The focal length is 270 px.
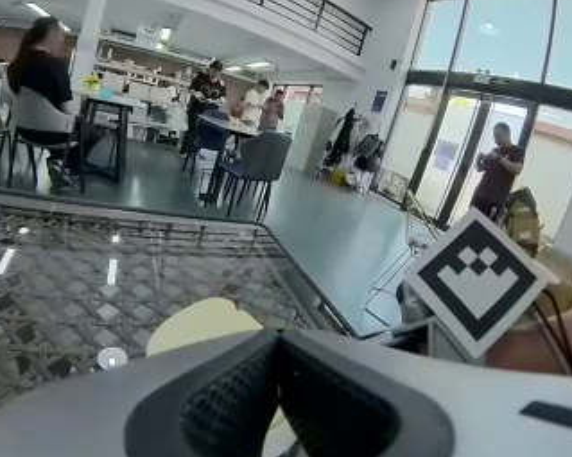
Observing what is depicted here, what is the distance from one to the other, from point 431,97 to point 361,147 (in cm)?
161.7

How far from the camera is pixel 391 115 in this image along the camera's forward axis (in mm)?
4846

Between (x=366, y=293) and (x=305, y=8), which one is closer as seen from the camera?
(x=366, y=293)

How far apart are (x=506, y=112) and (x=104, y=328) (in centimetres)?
507.0

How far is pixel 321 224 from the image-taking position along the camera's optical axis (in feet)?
9.519

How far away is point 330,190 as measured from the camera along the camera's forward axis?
468.4 cm

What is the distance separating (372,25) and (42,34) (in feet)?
20.514

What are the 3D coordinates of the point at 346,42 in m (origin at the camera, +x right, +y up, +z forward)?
(1.371, 3.970, 4.963)

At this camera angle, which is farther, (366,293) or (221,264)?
(366,293)

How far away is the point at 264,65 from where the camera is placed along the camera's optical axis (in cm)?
591.7

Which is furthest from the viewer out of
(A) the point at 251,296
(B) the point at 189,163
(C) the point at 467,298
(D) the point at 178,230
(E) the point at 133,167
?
(B) the point at 189,163

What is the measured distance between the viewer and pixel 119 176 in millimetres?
2126

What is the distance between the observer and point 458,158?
13.190 ft

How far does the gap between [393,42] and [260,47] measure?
2.758 m

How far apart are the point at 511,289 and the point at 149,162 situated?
3.516 meters

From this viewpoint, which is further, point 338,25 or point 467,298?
point 338,25

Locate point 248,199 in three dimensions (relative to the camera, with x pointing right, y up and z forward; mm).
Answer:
(-398, 303, 2828)

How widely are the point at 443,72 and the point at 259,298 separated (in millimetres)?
5413

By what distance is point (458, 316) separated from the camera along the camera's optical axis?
13.5 centimetres

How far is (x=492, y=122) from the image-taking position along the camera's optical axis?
3509 millimetres

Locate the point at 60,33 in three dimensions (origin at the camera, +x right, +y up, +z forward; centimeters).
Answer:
(-133.7, 113.7, 104.4)

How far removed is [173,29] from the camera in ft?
14.460

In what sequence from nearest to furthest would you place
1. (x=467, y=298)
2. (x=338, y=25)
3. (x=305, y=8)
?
(x=467, y=298), (x=305, y=8), (x=338, y=25)
